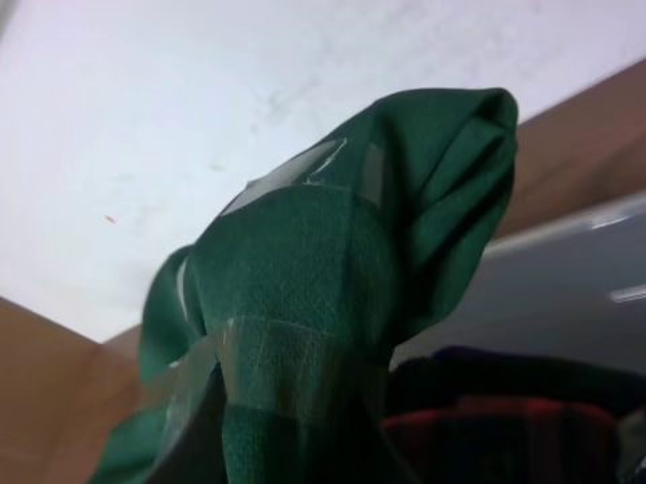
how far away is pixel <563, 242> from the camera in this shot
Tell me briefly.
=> From where the picture was taken, pixel <563, 242> is about 150 mm away.
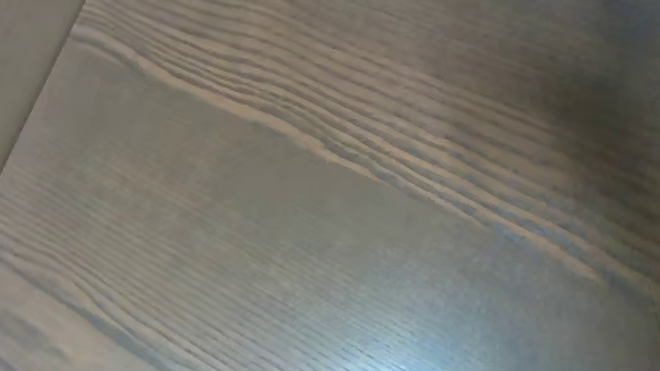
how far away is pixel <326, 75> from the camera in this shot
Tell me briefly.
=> From where the picture was taken, pixel <326, 75> is about 379 mm away.
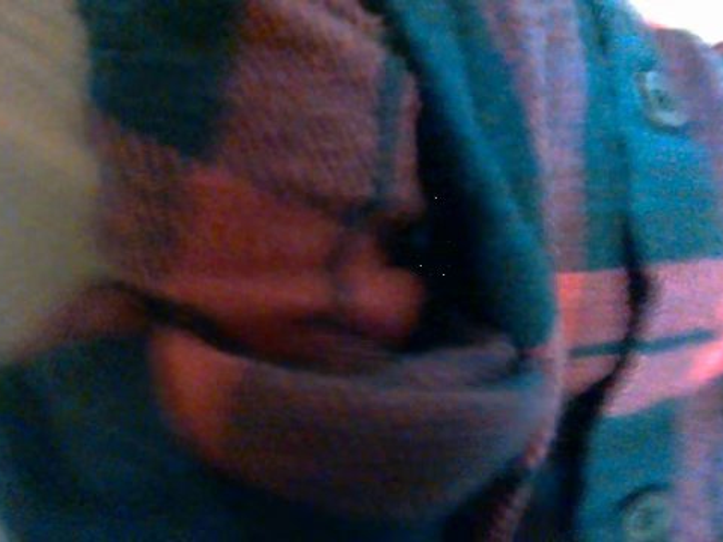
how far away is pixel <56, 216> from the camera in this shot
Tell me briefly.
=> From where the picture was taken, pixel <56, 216> is about 90 mm away.
